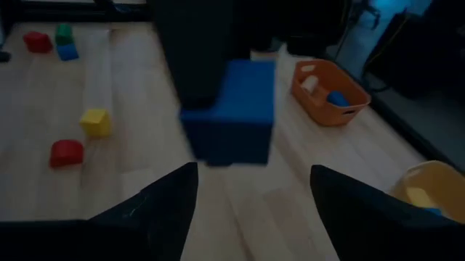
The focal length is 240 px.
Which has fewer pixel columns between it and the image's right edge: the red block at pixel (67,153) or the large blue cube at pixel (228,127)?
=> the large blue cube
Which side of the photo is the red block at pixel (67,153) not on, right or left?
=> right
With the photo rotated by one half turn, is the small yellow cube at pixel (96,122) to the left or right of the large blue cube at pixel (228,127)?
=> right
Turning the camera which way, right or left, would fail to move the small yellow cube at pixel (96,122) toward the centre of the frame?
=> right
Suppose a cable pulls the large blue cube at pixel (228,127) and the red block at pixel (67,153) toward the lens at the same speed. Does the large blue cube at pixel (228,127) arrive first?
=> yes
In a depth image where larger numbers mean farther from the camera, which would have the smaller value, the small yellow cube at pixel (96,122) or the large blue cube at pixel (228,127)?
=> the large blue cube
